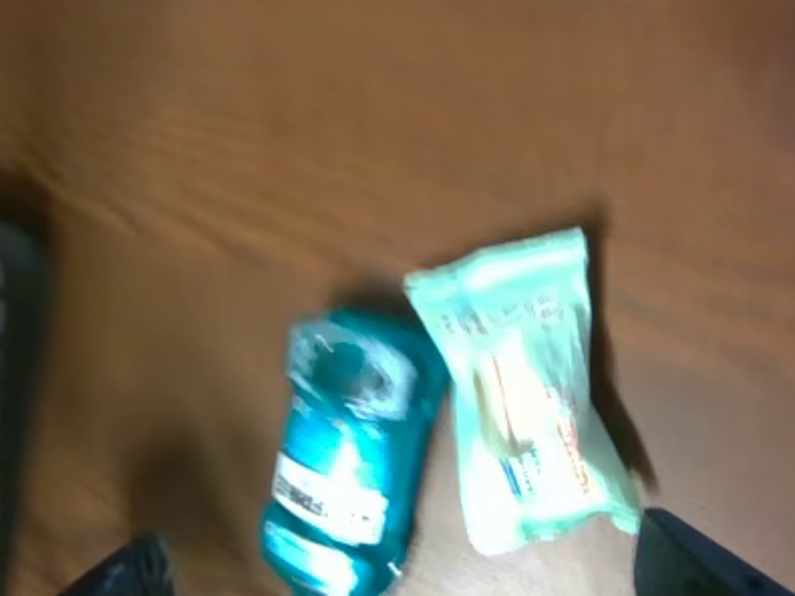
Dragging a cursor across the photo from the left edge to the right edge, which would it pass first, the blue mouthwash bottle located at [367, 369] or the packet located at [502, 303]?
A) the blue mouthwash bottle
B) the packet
A
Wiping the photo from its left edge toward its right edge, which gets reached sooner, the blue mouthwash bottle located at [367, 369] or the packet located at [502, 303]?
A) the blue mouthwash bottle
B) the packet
A
